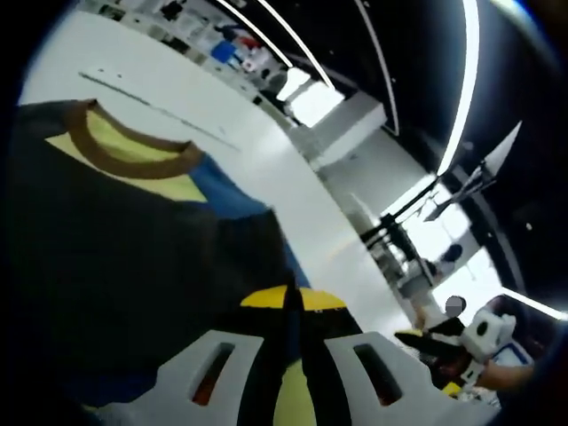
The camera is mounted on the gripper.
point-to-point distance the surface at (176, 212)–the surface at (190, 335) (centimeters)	8
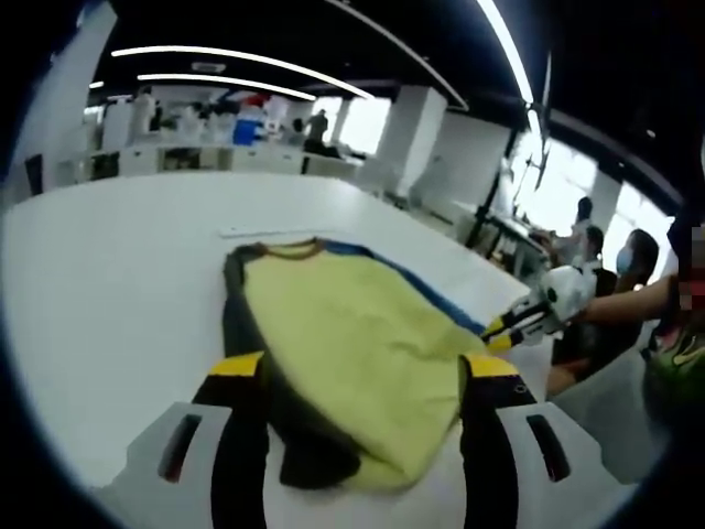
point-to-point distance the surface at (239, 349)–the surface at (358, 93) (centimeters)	632
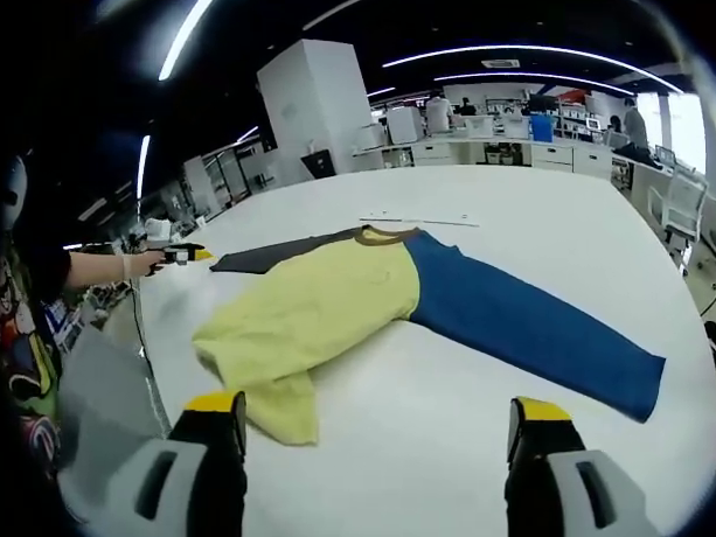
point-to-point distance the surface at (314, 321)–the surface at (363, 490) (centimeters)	21
